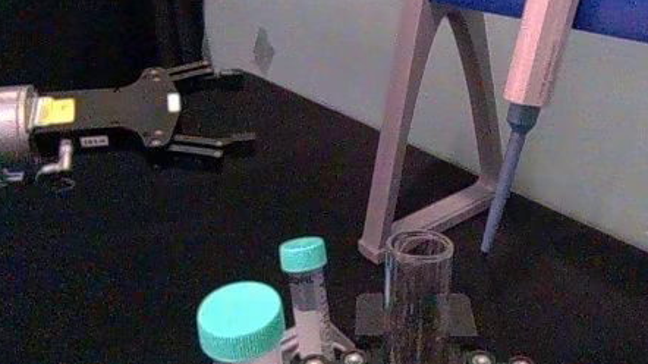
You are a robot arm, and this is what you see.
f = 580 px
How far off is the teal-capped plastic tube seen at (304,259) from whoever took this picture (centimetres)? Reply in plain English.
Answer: Maybe 26.8 cm.
